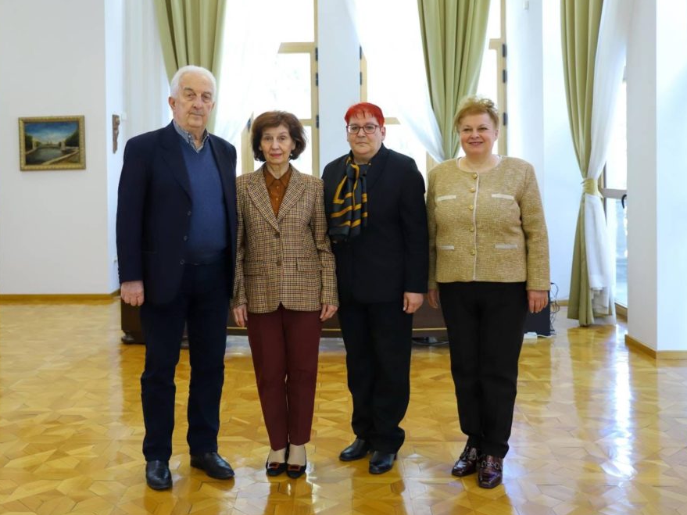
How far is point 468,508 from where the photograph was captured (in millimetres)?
3251

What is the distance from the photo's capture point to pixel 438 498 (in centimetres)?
335

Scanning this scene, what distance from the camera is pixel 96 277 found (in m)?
9.64

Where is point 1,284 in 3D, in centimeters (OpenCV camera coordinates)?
(-410, 32, 964)

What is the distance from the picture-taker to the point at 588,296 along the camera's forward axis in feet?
24.4

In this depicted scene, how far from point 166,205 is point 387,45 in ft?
22.5

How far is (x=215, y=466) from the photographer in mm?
3602

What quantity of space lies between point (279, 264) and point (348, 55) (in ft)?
22.4

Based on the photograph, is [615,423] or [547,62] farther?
[547,62]

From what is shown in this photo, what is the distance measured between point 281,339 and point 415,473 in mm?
863

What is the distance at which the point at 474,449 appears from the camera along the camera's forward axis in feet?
12.1

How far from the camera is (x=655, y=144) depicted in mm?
6028

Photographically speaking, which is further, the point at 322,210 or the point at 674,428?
the point at 674,428

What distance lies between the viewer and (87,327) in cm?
773

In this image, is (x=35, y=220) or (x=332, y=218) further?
(x=35, y=220)

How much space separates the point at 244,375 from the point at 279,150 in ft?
8.88

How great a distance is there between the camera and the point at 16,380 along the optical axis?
5.54 metres

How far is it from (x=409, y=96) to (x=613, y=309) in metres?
3.59

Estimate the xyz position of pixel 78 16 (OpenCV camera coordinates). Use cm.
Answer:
(-307, -280, 936)

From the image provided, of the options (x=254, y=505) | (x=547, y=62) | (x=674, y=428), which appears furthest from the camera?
(x=547, y=62)

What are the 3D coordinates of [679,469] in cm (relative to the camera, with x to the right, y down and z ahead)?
(149, 94, 369)

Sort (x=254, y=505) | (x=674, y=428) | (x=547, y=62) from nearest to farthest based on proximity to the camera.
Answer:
(x=254, y=505) → (x=674, y=428) → (x=547, y=62)

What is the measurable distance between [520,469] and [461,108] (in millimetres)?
1632
